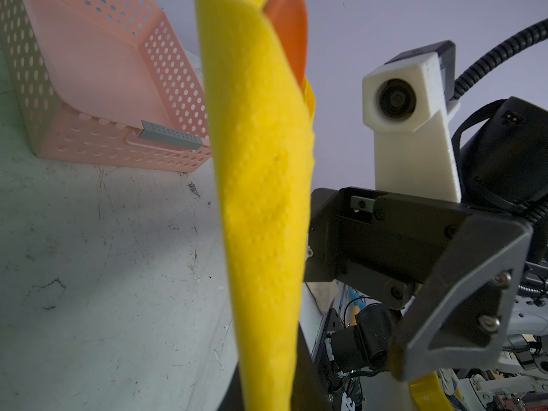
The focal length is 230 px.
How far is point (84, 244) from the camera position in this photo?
21.6 centimetres

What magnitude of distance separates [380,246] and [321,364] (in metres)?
0.325

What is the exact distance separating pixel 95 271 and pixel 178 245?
0.094m

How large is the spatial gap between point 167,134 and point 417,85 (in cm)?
23.3

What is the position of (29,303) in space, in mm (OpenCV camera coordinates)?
(-177, 66, 170)

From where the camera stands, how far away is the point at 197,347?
0.250 metres

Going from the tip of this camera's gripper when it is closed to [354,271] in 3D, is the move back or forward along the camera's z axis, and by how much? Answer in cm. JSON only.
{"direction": "forward", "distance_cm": 7.5}

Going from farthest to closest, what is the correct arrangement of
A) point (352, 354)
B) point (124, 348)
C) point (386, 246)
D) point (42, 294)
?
point (352, 354) → point (124, 348) → point (42, 294) → point (386, 246)

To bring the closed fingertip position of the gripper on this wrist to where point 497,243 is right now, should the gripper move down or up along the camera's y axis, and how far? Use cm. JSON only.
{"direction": "up", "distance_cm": 3.5}

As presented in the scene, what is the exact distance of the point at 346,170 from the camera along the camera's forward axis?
2.213ft

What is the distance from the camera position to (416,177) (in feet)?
0.458

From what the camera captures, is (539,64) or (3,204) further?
(539,64)

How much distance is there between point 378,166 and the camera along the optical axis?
0.502 ft

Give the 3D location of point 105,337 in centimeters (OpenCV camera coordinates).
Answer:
(-14.0, 10.2, 19.5)

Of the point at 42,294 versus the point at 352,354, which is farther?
the point at 352,354

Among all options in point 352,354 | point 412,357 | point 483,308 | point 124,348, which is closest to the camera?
point 412,357

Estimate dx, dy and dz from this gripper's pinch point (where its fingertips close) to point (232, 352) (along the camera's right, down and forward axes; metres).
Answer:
(-0.050, 0.115, 0.186)

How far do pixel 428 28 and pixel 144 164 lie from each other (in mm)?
684

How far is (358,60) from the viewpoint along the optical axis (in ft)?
2.006

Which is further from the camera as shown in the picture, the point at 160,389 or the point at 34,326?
the point at 160,389

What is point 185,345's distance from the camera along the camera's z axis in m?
0.242

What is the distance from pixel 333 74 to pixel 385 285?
2.075 feet

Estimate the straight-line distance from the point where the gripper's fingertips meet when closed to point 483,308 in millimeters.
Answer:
97

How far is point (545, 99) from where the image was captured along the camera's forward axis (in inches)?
19.16

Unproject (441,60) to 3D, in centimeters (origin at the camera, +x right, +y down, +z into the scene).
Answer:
(8.1, -6.5, 11.0)

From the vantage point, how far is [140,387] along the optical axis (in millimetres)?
196

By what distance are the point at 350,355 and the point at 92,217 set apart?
16.42 inches
